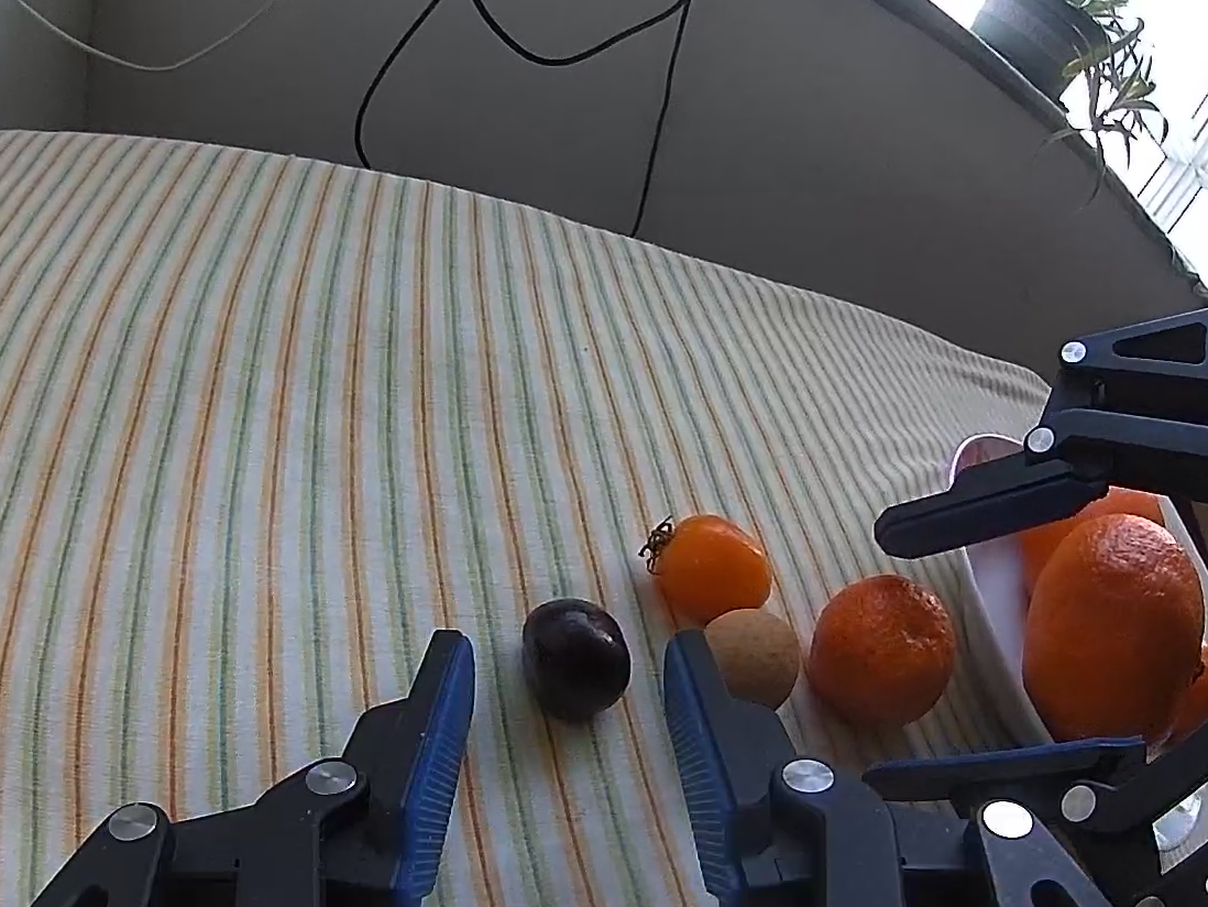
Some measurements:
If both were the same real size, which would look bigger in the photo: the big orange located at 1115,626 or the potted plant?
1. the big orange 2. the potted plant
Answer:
1
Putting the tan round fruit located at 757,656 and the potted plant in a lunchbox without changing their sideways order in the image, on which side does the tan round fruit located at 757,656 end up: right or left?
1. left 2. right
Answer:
1
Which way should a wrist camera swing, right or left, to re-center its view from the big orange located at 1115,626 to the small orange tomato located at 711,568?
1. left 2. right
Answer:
1
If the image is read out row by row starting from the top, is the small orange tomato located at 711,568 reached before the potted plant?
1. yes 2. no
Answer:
2
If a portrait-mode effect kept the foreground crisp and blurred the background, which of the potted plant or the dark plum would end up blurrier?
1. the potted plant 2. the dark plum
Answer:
1
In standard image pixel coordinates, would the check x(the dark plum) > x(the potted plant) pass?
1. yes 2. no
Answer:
2
